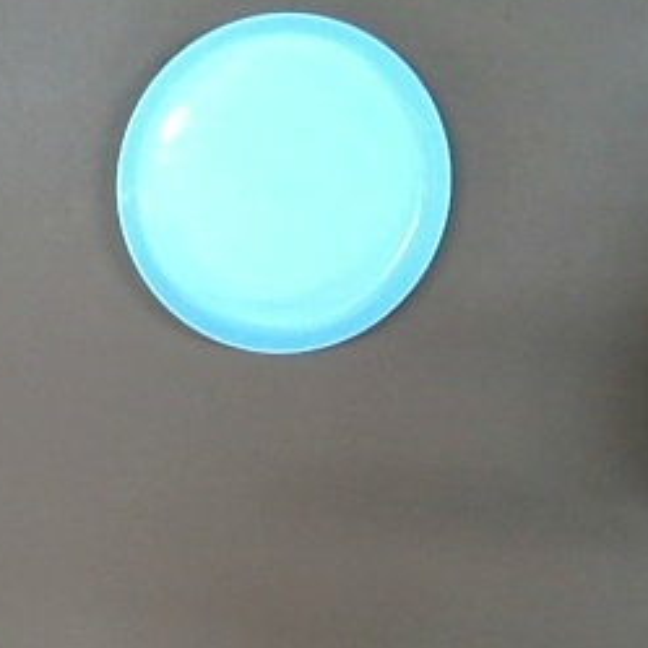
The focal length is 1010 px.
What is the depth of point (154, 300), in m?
0.602
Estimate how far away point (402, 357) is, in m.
0.600
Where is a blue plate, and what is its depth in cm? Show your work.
Position in the image: (287, 160)
Edge pixels: (284, 14), (284, 352)
Size in the image = 352 - 14 = 338 px
Real size ≈ 18.6 cm
Distance = focal length · real size / size in the image = 1010 · 18.6 / 338 = 55.6 cm
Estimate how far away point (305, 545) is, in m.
0.632
